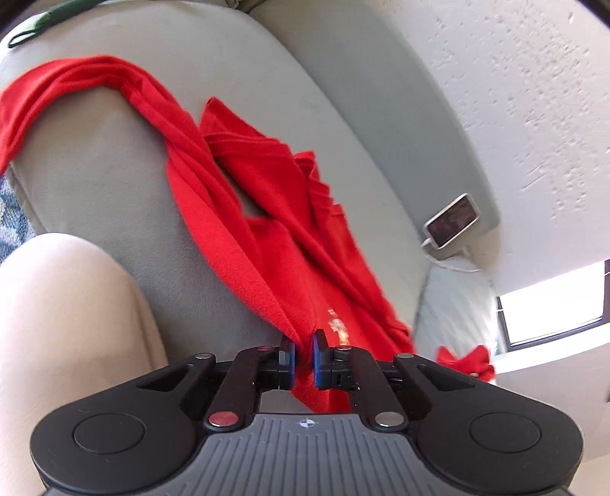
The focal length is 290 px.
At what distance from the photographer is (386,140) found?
2.000 ft

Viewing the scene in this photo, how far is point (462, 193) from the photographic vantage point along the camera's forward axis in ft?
2.10

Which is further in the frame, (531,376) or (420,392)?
(531,376)

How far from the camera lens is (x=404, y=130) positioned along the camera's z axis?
59.5cm

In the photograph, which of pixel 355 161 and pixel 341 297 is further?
pixel 355 161

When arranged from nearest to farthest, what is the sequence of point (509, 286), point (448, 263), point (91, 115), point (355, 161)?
point (91, 115), point (355, 161), point (448, 263), point (509, 286)

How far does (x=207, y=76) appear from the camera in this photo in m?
0.29

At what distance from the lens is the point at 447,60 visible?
1.800 ft

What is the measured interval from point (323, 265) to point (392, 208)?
0.35 m

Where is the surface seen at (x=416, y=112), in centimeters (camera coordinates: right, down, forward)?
(26.1, -37.5, 57.4)

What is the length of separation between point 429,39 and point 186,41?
0.64 m

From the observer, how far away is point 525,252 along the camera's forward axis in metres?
0.76

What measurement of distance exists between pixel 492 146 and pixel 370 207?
0.49m

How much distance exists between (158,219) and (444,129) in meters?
0.67

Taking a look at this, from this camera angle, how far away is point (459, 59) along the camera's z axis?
530mm

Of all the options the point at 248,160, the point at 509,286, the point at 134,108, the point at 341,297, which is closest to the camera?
the point at 134,108

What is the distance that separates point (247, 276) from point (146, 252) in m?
0.09

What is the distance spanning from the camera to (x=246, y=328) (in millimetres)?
225

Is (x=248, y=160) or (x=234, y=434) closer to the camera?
(x=234, y=434)

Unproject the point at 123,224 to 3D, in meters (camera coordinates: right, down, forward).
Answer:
(-0.136, -0.032, 0.173)

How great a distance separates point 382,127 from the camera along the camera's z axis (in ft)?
1.96

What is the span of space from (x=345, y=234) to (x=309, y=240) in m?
0.07

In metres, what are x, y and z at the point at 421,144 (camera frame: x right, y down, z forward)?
(0.274, -0.300, 0.604)
